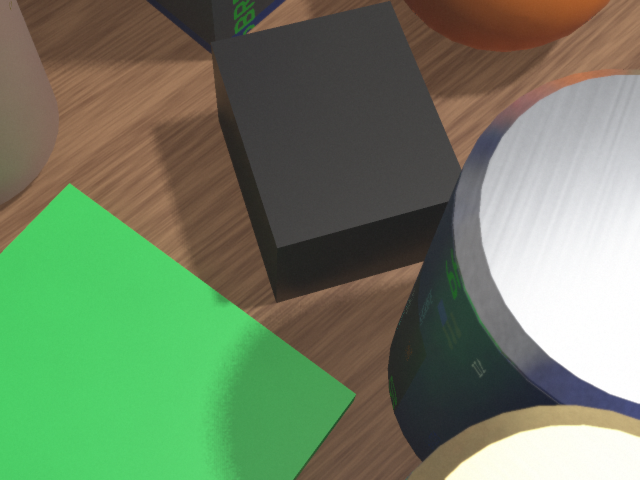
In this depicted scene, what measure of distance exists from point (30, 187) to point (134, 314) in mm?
58

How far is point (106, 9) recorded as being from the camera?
1.016ft

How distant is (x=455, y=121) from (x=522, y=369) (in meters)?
0.16

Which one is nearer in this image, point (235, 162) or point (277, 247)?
point (277, 247)

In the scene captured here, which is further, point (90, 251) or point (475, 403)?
point (90, 251)

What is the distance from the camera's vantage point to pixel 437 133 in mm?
247

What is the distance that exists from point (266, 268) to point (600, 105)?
12.5cm

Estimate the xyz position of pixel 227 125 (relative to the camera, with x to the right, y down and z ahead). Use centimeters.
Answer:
(-2.8, -3.4, 27.1)

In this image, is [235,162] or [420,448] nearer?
[420,448]

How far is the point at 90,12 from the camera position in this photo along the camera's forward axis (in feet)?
1.01

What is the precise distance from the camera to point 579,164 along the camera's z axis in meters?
0.17

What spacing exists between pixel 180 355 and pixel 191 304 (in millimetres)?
15

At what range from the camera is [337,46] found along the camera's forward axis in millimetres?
257

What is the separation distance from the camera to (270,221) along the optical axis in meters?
0.23

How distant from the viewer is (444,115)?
0.983 feet

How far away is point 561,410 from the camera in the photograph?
0.461 feet

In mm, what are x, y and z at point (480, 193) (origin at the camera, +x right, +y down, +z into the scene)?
(29, -8, 165)

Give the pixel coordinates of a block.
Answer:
(333, 147)
